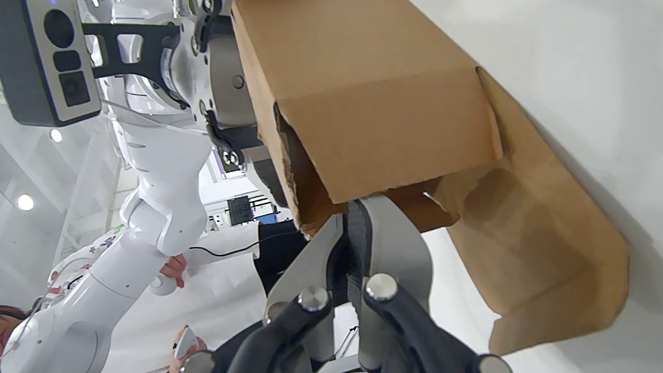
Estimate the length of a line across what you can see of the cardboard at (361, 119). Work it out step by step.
Actual size ≈ 18.9 cm
Endpoints: (234, 2), (590, 331)
Size in pixels = √((590 − 234)² + (331 − 2)²) = 485 px
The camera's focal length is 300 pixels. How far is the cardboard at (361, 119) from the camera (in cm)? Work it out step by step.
Distance from the camera = focal length × actual size ÷ size in pixels = 300 × 18.9 ÷ 485 = 11.7 cm
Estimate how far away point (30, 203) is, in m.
4.311
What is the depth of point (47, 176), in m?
4.628
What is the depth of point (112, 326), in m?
0.494
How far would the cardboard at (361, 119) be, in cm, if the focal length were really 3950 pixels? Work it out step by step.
Distance from the camera = focal length × actual size ÷ size in pixels = 3950 × 18.9 ÷ 485 = 153.9 cm
